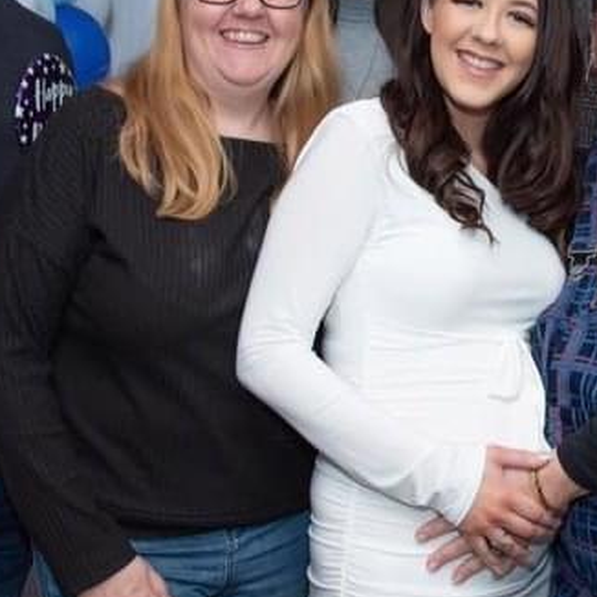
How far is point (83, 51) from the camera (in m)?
3.201
